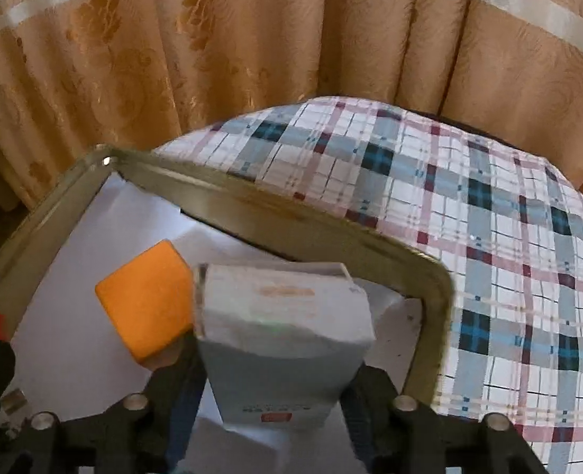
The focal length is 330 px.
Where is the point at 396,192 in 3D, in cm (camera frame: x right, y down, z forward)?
(7.1, -3.0, 21.1)

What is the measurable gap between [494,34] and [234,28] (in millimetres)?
289

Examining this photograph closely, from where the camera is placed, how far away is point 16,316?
12.8cm

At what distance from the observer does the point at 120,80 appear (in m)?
0.41

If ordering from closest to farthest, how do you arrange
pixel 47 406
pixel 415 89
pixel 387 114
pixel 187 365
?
pixel 187 365 → pixel 47 406 → pixel 387 114 → pixel 415 89

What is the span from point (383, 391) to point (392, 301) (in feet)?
0.24

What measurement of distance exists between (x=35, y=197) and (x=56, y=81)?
1.595 feet

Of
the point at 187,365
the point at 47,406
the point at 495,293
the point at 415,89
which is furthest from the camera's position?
the point at 415,89

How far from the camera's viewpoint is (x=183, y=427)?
2.83 inches

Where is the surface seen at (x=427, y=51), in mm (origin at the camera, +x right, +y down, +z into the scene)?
(132, -177, 255)

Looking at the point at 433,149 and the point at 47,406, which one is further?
the point at 433,149

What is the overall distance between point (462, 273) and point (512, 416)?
9.2 centimetres

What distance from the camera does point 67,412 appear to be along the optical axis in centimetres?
11.4

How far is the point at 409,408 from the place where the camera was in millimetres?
73

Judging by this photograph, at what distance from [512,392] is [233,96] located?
0.44 meters

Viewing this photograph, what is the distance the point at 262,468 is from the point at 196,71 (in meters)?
0.37

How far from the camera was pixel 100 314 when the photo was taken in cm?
14.2

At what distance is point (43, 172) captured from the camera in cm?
65.7

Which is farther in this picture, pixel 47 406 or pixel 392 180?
pixel 392 180

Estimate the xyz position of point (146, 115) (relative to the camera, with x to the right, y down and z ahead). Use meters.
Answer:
(-0.239, -0.208, 0.483)

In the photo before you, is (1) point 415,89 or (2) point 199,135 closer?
(2) point 199,135

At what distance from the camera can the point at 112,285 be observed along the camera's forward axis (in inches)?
4.51

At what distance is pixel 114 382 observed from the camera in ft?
0.41
